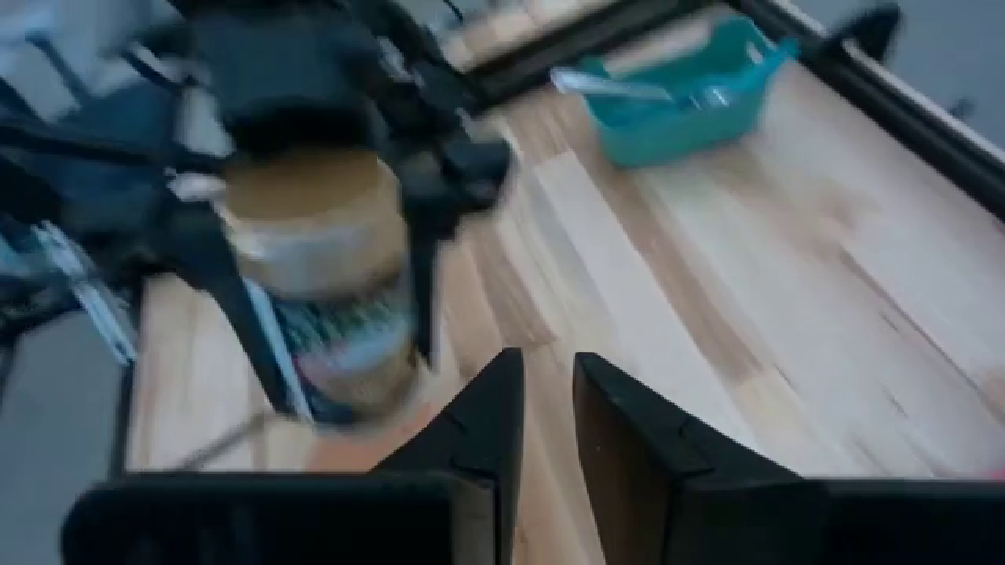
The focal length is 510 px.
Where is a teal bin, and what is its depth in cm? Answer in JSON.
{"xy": [650, 132], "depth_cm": 42.6}
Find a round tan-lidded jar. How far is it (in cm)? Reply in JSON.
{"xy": [308, 203], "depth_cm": 17.2}
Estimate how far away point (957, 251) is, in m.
0.351
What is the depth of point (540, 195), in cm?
48.5
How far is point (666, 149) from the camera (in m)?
0.447
